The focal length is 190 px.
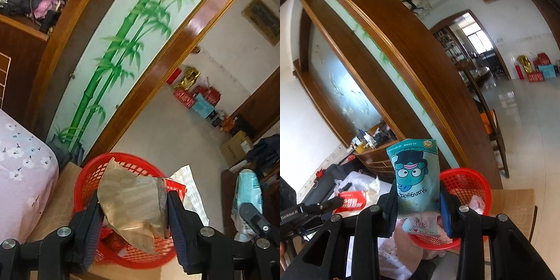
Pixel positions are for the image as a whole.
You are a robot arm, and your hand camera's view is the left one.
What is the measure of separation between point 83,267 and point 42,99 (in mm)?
559

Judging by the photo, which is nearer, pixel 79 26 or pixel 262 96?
pixel 79 26

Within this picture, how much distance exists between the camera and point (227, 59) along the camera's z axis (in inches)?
135.79

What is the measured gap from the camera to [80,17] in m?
0.370

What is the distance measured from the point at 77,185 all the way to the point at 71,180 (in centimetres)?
20.6

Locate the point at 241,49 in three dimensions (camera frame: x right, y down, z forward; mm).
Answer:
(2126, -1896, 3257)

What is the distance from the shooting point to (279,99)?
3.493m

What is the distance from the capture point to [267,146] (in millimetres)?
1969

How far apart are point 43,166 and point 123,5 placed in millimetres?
470

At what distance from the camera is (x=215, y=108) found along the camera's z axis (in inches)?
150.74

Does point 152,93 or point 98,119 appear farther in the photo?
point 98,119

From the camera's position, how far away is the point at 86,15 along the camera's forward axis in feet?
1.275

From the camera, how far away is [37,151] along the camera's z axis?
0.950 ft

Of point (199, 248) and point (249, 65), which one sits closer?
point (199, 248)

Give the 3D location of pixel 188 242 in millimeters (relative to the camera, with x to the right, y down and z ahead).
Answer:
(21, 44, 71)

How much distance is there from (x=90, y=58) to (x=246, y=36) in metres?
3.951

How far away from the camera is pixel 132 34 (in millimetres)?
491
